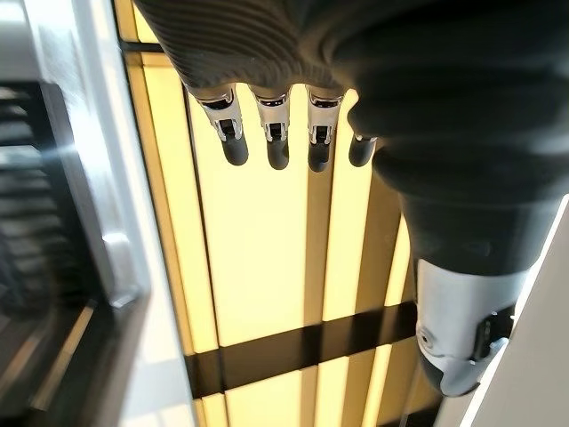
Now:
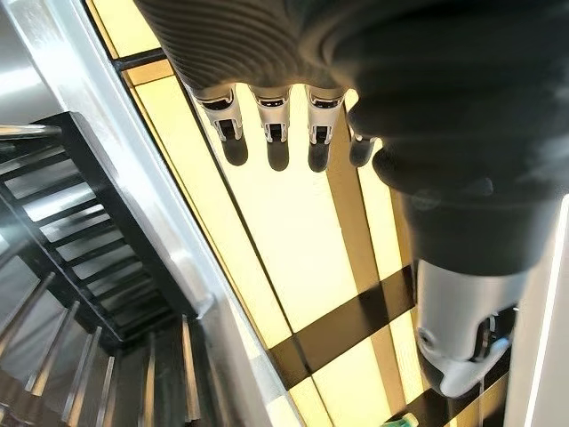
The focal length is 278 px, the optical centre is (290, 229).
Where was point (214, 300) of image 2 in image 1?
[138, 293]
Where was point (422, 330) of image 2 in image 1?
on the gripper
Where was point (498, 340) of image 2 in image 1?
on the gripper
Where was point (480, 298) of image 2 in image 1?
on the gripper
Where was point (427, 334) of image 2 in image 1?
on the gripper
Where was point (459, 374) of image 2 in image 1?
on the gripper
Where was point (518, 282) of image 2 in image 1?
on the gripper
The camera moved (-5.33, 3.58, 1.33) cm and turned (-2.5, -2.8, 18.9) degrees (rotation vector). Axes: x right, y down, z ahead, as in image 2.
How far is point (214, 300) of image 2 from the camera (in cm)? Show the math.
In image 1: (138, 293)
Lens distortion: small
Corrected for the turn = (138, 293) rotated by (2.5, 2.8, -18.9) degrees = (182, 321)
Shift in x = 182 - 214 = -32 px
Pixels from centre = 182 - 290 = -108 px
Depth = (focal length * move right - pixels from centre * move ahead) / shift = (278 * (-5.33) - (-108) * 1.33) / (-32) = (-1481.74 - (-143.64)) / (-32) = -1338.1 / (-32) = 41.8 cm
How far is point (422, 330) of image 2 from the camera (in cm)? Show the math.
In image 1: it moves with the camera, so can't triangulate
Depth ~ 9.0 cm
